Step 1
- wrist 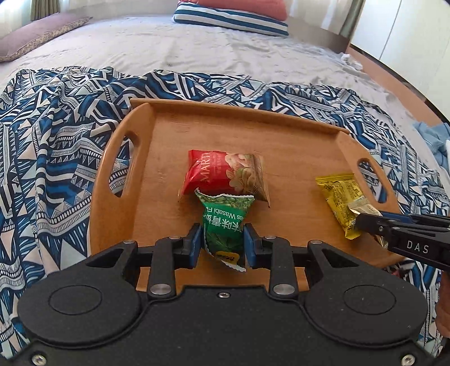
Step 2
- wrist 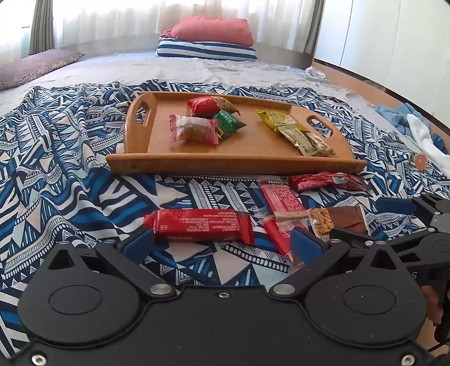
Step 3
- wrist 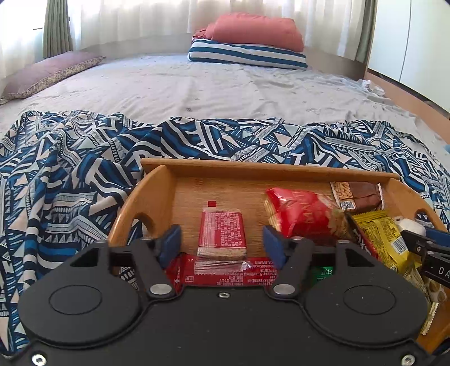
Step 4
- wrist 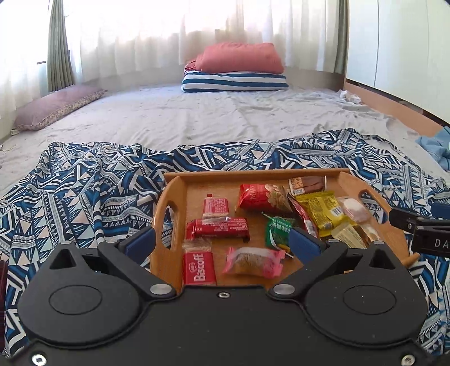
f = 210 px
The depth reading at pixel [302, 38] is one hundred thirty centimetres.
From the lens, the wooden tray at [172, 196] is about thirty centimetres away.
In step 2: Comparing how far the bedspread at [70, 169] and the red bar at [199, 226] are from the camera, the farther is the bedspread.
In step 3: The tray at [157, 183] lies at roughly nineteen centimetres from the camera.
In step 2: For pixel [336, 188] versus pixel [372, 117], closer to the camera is pixel [336, 188].
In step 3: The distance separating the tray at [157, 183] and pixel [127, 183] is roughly five centimetres.
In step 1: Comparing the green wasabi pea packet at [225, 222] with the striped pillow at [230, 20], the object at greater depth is the striped pillow.
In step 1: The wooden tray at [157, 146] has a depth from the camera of twenty-four centimetres.
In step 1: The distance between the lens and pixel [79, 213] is seventeen centimetres.
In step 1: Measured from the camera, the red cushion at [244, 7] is eighty-five centimetres away.
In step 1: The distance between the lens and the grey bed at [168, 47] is fifty-two centimetres.
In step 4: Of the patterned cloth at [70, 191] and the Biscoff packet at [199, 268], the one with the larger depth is the patterned cloth.
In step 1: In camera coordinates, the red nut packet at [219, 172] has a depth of eighteen centimetres.
